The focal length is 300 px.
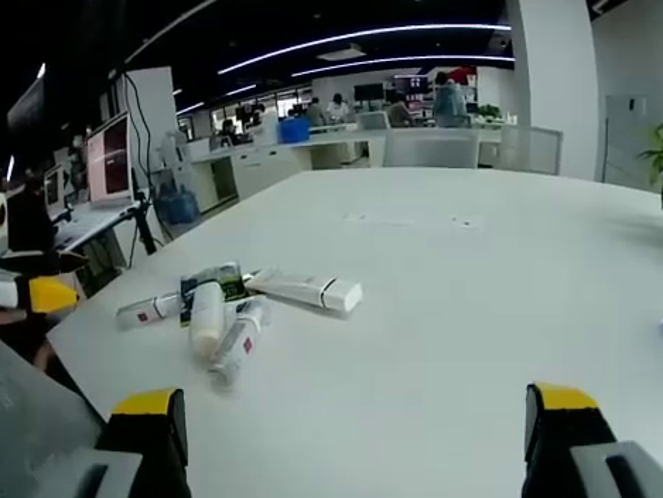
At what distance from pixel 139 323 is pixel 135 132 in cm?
439.6

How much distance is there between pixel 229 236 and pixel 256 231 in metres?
0.067

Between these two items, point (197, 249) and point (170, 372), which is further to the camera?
point (197, 249)

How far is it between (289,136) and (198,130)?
11.738ft

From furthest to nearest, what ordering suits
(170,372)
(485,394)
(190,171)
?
(190,171), (170,372), (485,394)

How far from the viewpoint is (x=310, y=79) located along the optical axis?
557.4 cm

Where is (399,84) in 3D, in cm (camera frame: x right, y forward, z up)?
(112.2, 450.8, 287.8)

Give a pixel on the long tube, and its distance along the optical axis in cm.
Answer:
(308, 293), 38.1 cm

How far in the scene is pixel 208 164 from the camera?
143.09 inches

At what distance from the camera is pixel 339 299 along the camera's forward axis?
35.6 centimetres

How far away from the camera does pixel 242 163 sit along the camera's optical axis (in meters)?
2.975

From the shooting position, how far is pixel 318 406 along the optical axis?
0.798 ft

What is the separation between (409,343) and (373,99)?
225.14 inches

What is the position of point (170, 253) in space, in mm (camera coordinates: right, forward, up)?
(-392, 648, -9)

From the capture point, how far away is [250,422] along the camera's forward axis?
9.21 inches

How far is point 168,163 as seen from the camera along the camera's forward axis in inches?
139.55

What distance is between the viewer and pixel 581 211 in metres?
0.545

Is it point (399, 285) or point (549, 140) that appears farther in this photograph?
point (549, 140)
